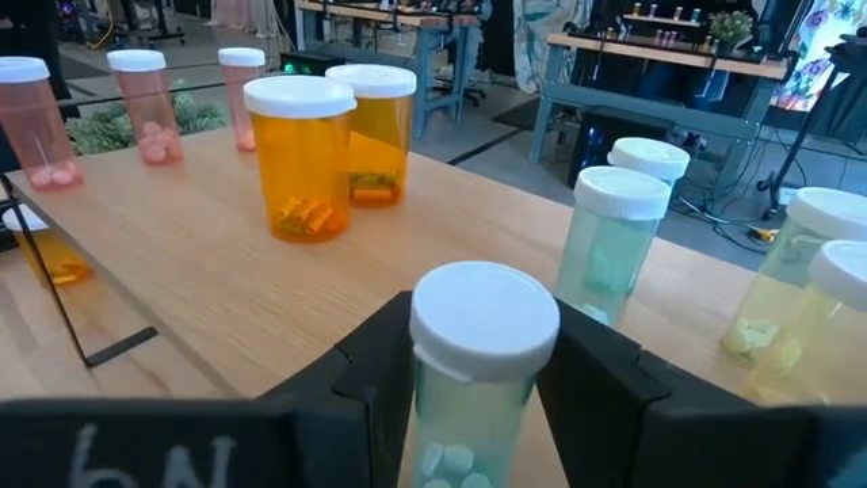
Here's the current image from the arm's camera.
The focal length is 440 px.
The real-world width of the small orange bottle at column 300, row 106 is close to 1.5 inches.
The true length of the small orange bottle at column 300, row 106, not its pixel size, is 2.9 inches.
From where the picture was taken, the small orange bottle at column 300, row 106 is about 6.8 inches away.
